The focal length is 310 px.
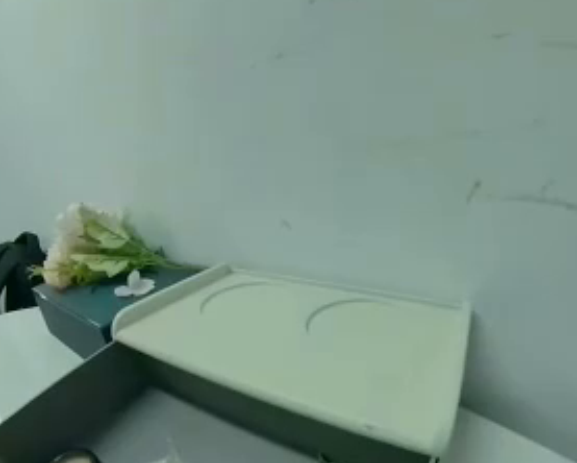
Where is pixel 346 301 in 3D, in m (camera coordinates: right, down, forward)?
(0.046, 0.054, 0.241)

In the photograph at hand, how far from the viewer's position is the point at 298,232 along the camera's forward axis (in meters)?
0.284

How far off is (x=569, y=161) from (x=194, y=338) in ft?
0.890

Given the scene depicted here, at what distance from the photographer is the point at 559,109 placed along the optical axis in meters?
0.156

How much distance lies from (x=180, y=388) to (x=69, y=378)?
8.2cm

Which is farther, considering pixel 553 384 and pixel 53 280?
pixel 53 280

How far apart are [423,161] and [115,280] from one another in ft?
1.102

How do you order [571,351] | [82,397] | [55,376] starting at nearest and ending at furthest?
[571,351], [82,397], [55,376]

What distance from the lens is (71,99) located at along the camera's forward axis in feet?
1.613

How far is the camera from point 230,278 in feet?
1.016

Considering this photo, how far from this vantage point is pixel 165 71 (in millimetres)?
344

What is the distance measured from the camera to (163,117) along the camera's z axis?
359 millimetres

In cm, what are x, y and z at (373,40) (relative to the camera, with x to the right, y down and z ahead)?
(5.6, -13.9, 21.7)

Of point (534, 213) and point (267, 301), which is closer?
point (534, 213)

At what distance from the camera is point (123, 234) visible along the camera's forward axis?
1.216 ft

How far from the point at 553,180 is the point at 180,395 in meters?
0.307

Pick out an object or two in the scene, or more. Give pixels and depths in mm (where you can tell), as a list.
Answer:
- cream lid (303,347): 187 mm
- open grey box (38,434)

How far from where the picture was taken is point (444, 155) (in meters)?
0.203
